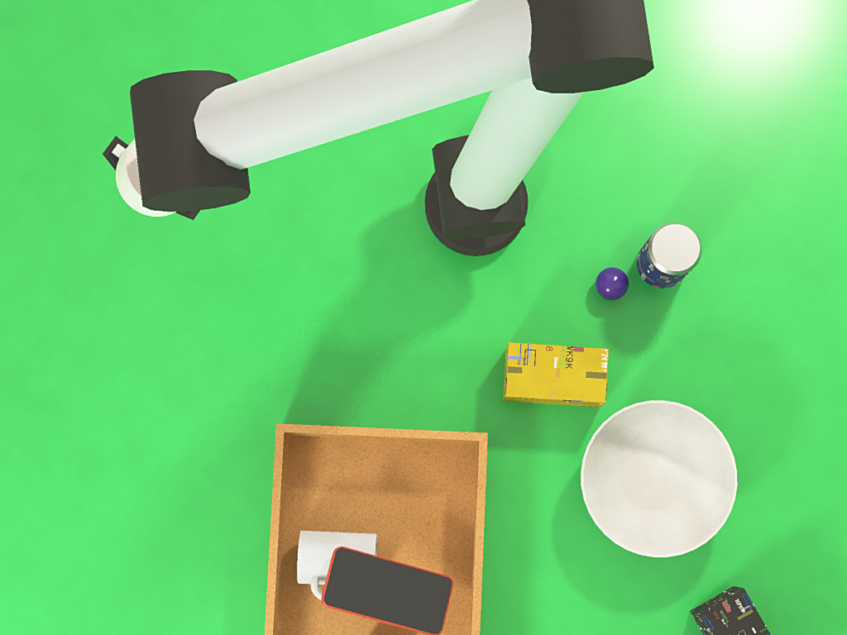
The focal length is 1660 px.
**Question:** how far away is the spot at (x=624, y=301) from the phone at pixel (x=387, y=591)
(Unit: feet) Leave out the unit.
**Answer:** 1.6

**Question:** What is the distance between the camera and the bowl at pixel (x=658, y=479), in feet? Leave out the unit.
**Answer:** 6.9

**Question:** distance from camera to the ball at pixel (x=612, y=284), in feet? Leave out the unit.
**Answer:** 6.8

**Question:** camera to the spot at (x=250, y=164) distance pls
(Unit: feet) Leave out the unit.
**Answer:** 4.9

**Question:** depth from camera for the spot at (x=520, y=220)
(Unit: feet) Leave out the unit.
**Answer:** 6.5

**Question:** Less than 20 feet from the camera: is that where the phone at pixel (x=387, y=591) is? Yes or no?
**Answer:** yes

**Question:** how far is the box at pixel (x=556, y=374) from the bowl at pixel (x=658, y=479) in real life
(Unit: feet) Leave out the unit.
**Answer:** 0.6

